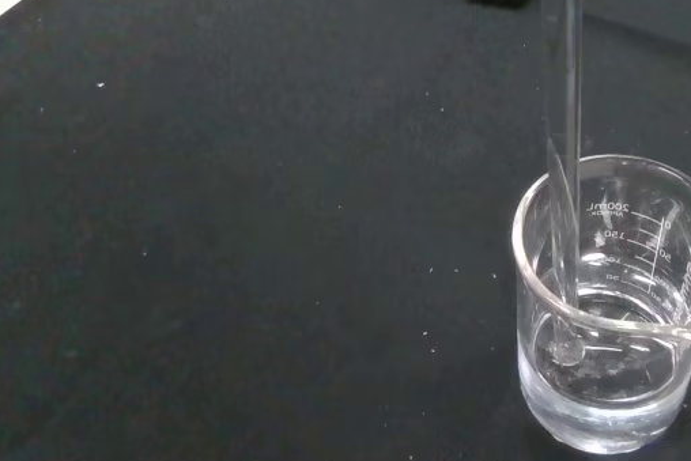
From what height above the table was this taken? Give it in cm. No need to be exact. 32 centimeters
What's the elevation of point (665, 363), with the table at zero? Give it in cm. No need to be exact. 6 centimeters
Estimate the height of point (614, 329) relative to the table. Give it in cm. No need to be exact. 10 centimeters
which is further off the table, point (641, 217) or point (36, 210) Point (641, 217)
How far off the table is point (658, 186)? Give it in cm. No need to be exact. 9 centimeters
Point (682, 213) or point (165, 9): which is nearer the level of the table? Point (165, 9)
